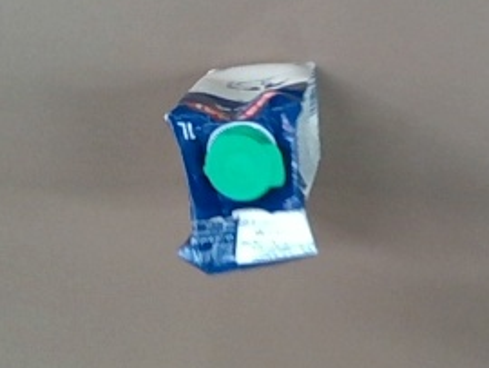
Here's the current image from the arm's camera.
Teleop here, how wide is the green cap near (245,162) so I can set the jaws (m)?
0.033
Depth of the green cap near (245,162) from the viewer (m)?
0.305
